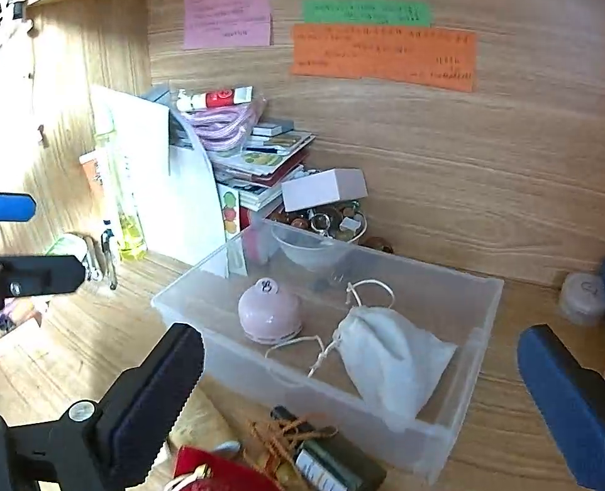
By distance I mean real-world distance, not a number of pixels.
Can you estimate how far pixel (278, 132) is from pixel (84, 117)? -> 11.1 inches.
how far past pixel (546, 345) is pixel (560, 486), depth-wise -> 4.6 inches.
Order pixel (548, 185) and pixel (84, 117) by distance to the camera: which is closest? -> Pixel (548, 185).
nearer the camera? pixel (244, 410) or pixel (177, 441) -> Pixel (177, 441).
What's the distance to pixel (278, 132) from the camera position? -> 17.4 inches.
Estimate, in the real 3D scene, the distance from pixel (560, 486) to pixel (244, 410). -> 10.2 inches.
